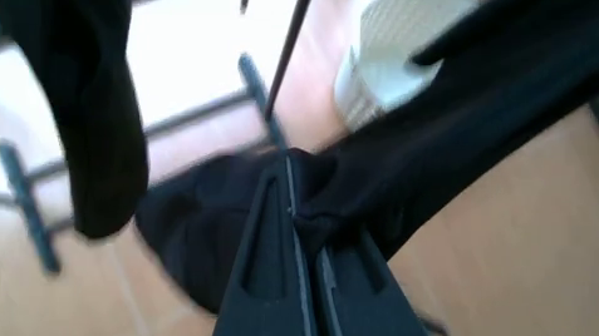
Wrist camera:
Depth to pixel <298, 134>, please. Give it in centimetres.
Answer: 130.4 centimetres.
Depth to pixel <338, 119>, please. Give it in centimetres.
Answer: 134.0 centimetres.
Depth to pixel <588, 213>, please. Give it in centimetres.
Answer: 146.5 centimetres.
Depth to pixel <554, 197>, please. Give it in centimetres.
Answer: 145.5 centimetres.
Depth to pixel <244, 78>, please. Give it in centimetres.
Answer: 130.5 centimetres.
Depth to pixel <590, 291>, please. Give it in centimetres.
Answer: 139.7 centimetres.
